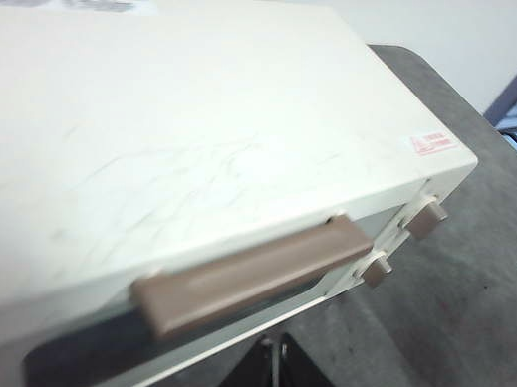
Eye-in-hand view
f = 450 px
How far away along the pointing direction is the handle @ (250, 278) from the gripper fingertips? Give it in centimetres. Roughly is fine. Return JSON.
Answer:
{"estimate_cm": 8}
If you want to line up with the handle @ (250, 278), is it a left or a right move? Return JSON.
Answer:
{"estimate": "left"}
